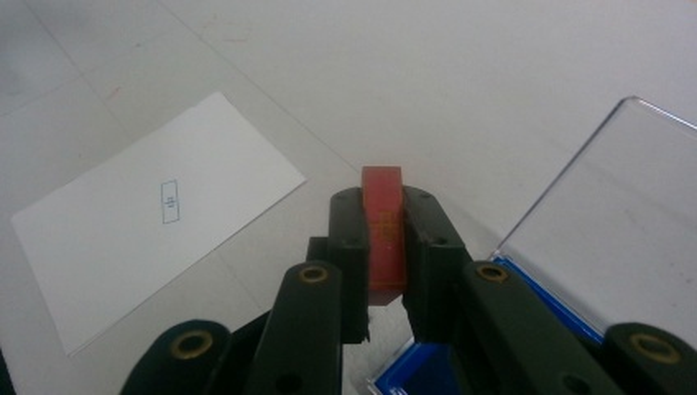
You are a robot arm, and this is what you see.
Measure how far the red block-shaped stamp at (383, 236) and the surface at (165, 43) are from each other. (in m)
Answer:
Straight line: 0.295 m.
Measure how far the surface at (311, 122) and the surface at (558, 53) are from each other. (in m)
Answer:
Straight line: 0.188 m.
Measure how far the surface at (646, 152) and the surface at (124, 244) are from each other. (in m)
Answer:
Straight line: 0.309 m.
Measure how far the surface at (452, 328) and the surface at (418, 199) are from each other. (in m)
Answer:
Straight line: 0.034 m.
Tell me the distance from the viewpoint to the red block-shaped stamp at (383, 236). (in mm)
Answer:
Roughly 92 mm.
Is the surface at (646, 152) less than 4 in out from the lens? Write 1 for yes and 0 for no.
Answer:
0
